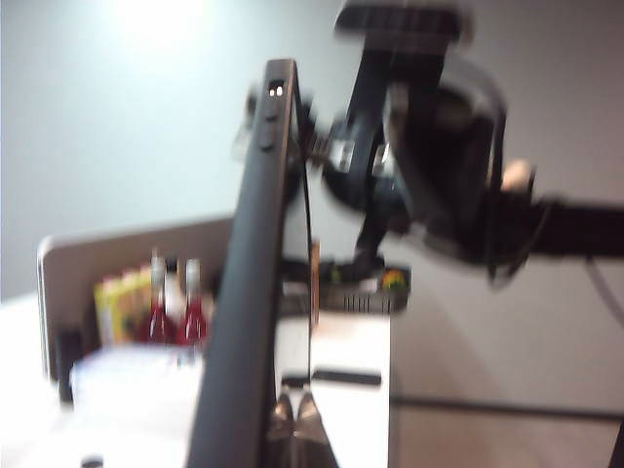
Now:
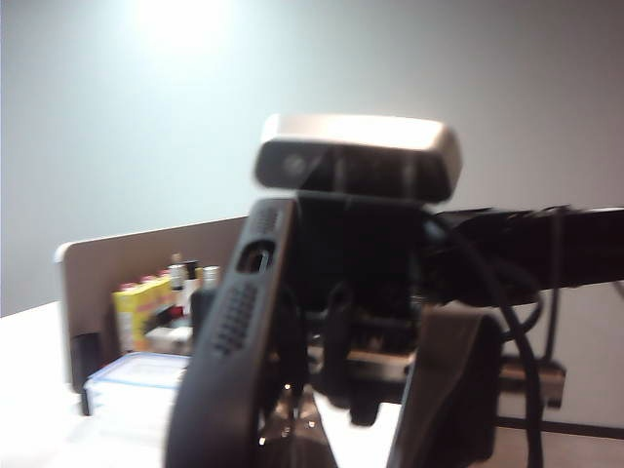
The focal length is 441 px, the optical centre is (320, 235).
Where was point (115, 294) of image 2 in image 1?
[95, 287]
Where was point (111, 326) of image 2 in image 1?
[92, 318]
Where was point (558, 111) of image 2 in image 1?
[523, 113]
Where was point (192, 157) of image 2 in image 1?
[167, 150]
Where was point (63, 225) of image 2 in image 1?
[32, 217]
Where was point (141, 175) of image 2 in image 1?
[114, 167]
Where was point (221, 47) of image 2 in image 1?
[197, 40]
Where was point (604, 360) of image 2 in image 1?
[563, 348]
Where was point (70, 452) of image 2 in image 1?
[55, 441]
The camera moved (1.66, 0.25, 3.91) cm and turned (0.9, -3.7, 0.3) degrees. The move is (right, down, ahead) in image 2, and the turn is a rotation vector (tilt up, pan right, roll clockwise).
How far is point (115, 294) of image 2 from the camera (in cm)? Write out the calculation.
In image 1: (95, 287)
Lens distortion: small
With the camera's turn undone = (95, 287) rotated by (-0.9, 3.7, -0.3) degrees = (130, 293)
Shift in x = 130 - 115 = 15 px
Pixels from centre = 130 - 320 = -190 px
Depth = (focal length * move right - pixels from centre * move ahead) / shift = (441 * 1.66 - (-190) * 3.91) / 15 = (732.06 - (-742.9)) / 15 = 1474.96 / 15 = 98.3 cm
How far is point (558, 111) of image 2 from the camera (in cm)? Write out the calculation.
In image 1: (523, 113)
Lens distortion: small
With the camera's turn undone = (523, 113) rotated by (-0.9, 3.7, -0.3) degrees = (557, 115)
Shift in y = 115 - 111 = 4 px, too small to triangulate
Estimated depth ~ 161.7 cm
